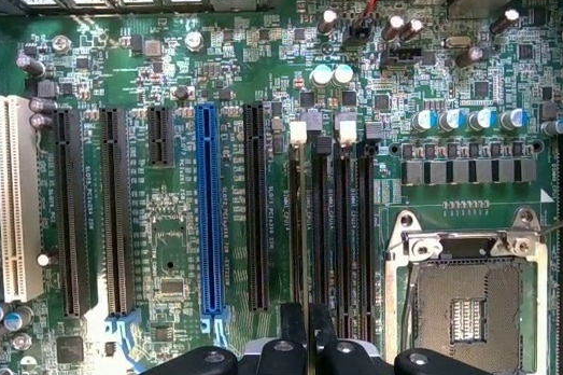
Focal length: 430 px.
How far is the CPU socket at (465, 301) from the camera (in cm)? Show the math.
Physical span ≈ 7.8 cm
Opposite edges: (385, 304), (547, 299)
Span in pixels = √((547 - 385)² + (304 - 299)²) = 162 px
Distance = focal length · physical span / span in pixels = 430 · 7.8 / 162 = 20.7 cm
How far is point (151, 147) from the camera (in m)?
0.185
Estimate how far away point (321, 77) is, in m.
0.184
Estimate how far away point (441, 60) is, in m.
0.193
